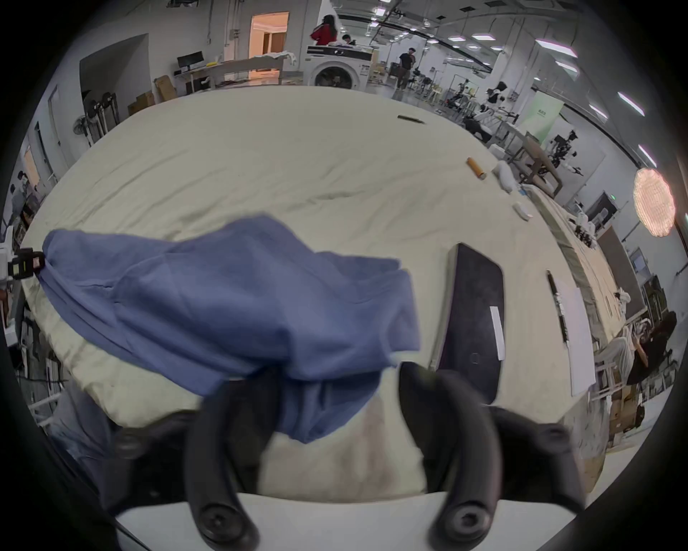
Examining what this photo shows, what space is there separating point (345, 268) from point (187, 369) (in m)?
0.157

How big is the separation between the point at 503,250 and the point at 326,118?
1.451 ft

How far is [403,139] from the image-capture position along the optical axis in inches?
14.80

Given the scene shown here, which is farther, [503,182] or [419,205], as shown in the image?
[503,182]

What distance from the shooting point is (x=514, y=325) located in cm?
18.3

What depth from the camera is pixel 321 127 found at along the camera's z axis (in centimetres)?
33.8

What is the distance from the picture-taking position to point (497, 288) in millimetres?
190

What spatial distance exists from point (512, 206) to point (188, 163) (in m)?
0.655

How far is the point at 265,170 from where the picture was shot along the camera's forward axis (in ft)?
0.789

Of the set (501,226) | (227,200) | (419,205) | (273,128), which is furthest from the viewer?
(273,128)

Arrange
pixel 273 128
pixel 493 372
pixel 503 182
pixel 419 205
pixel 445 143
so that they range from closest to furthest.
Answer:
pixel 493 372, pixel 419 205, pixel 273 128, pixel 503 182, pixel 445 143

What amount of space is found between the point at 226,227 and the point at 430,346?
8.69 inches

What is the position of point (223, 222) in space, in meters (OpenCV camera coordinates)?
(-0.128, -0.056, 0.187)

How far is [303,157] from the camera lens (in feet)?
0.878

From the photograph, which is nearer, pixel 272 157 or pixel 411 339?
pixel 411 339

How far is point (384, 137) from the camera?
0.358m

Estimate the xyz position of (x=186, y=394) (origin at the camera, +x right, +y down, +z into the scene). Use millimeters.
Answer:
(-120, 91, 107)

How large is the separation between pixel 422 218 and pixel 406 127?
0.385 metres

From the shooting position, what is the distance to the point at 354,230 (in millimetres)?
208

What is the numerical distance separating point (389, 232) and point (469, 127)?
195.73 inches

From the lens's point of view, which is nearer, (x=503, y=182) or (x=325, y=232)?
(x=325, y=232)

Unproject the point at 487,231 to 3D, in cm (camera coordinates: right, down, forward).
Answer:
(22.2, -6.8, 26.0)

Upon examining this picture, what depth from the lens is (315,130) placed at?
326mm
